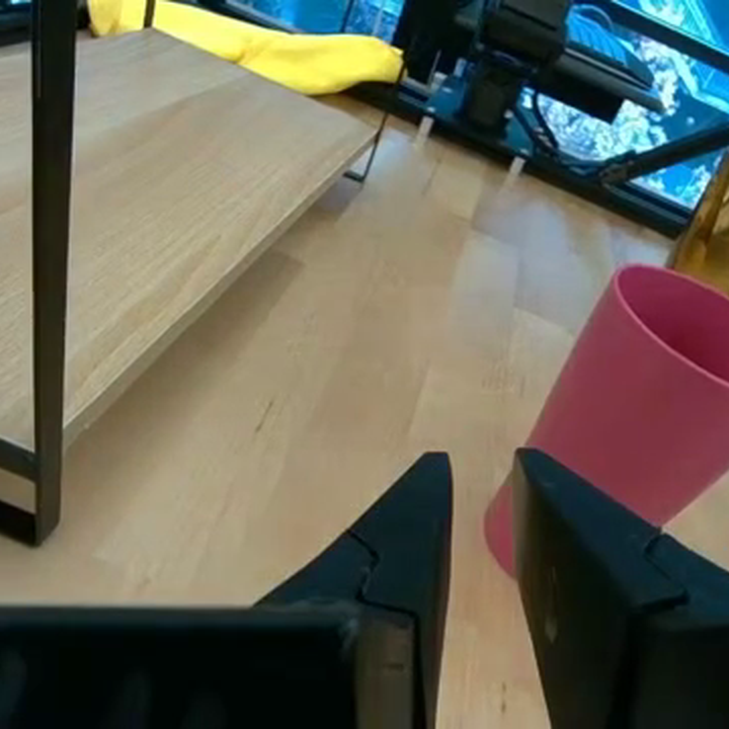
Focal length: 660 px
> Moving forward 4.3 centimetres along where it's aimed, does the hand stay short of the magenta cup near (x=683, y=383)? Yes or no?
Yes.
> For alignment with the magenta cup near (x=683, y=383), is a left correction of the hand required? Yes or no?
No.
